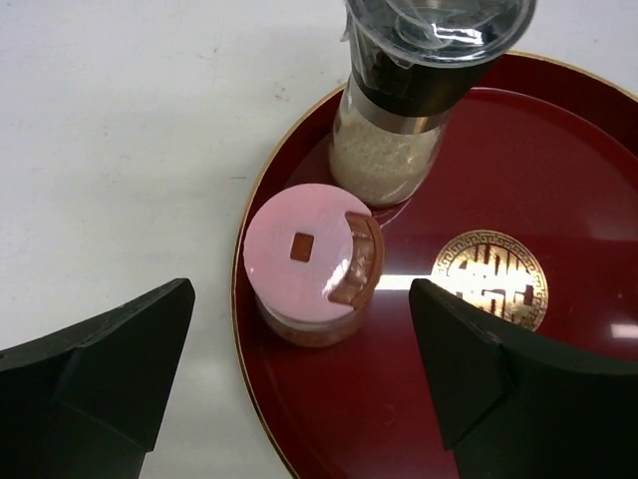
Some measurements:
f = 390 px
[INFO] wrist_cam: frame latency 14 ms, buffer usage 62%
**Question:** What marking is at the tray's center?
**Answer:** A round gold emblem.

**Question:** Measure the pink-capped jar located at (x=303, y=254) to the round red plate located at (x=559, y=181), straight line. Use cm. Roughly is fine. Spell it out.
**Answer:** Twenty-one centimetres

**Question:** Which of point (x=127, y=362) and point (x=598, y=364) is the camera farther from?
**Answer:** Point (x=127, y=362)

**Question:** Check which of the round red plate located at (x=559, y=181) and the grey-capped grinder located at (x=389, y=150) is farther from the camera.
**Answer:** The round red plate

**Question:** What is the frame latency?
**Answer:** The frame latency is 14 ms.

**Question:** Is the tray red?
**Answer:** Yes, dark red.

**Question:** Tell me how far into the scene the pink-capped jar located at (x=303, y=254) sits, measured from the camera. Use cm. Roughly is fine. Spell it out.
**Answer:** Thirteen centimetres

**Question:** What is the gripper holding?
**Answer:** Nothing; its jaws are open.

